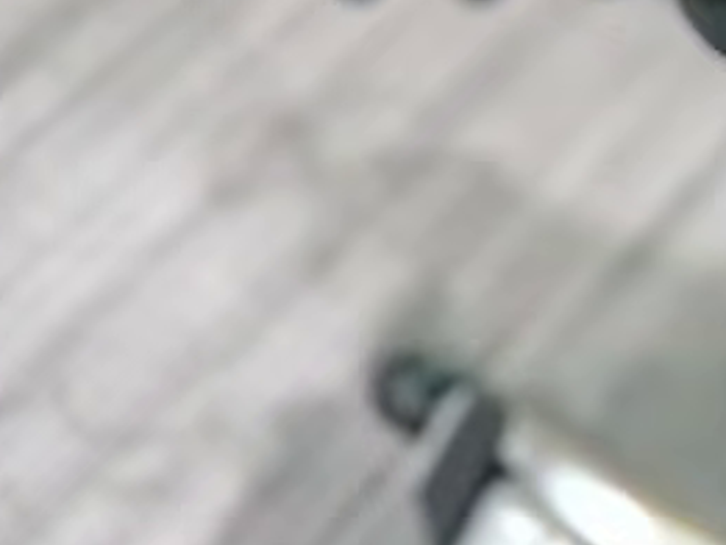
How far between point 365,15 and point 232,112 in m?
0.129

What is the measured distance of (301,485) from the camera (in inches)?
23.19

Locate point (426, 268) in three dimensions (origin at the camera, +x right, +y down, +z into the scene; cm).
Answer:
(4.6, -0.5, 60.8)

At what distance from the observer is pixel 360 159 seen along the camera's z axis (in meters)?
0.618

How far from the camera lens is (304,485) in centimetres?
58.9

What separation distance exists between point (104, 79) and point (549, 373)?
0.390 metres

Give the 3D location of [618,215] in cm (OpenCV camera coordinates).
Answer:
(18.8, -4.3, 61.3)

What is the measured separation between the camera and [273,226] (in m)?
0.610

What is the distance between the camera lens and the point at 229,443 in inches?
23.30

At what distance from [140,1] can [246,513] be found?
381 millimetres

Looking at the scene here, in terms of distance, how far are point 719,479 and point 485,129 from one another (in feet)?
0.945

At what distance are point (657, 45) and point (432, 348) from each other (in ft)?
0.952

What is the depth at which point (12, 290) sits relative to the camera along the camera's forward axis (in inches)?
23.62

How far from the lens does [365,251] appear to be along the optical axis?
1.997 feet

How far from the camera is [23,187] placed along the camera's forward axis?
60.9 cm

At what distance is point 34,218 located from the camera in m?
0.607

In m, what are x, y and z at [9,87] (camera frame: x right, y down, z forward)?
(-0.263, -0.139, 0.620)
